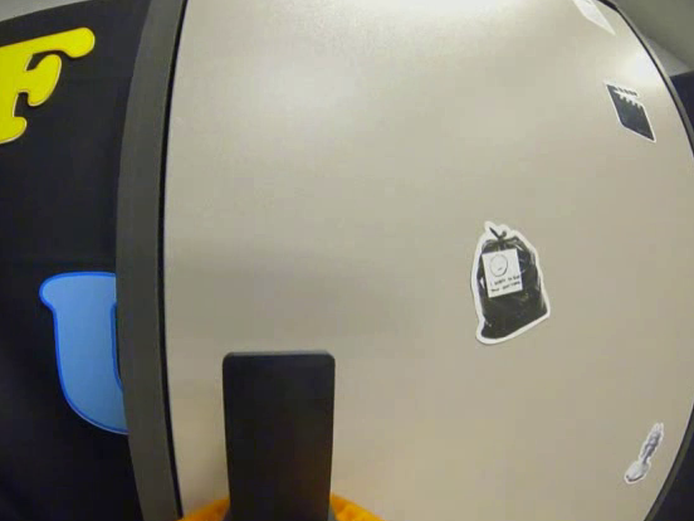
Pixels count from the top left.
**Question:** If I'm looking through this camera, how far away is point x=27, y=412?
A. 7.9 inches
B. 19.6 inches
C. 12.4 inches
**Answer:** B

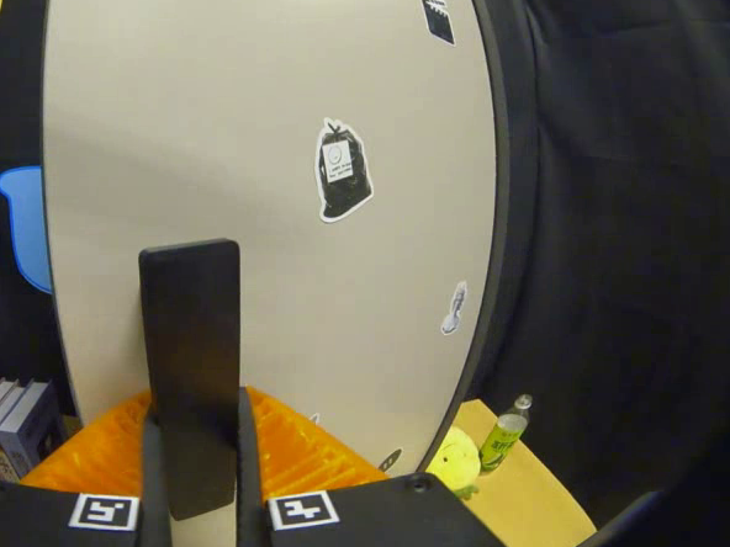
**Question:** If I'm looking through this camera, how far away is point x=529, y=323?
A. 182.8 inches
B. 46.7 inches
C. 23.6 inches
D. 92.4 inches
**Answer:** B

